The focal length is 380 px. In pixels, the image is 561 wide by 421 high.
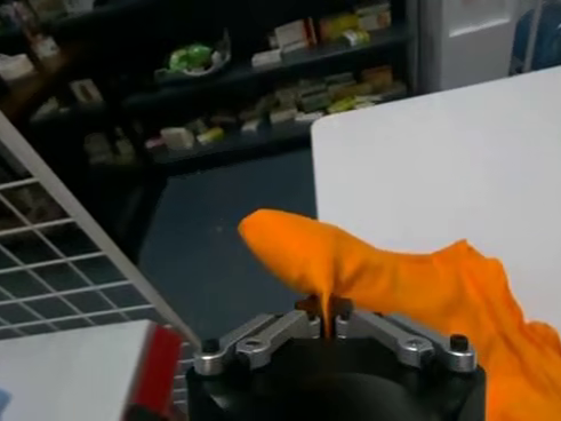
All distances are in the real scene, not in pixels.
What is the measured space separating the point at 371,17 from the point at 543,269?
1567 millimetres

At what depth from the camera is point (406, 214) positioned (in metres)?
0.443

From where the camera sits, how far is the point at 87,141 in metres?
2.109

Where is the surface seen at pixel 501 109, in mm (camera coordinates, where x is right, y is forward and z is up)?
(322, 532, 147)

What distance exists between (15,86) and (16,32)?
17.22 inches

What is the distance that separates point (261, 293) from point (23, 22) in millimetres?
1298

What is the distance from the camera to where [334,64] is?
1.809 m

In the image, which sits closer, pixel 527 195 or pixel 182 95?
pixel 527 195

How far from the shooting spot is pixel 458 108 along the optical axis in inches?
22.01

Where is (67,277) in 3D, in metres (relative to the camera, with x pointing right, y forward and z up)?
(-0.860, 1.568, -0.272)

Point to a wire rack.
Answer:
(27, 241)

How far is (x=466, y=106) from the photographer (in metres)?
0.555

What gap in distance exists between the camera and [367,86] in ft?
5.994

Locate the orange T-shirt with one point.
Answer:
[416, 286]

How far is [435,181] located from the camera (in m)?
0.467

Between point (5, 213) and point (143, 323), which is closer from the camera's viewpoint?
point (143, 323)

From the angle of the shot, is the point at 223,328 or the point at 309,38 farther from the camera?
the point at 309,38

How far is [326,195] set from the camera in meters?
0.505

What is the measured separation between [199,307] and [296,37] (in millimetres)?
1223
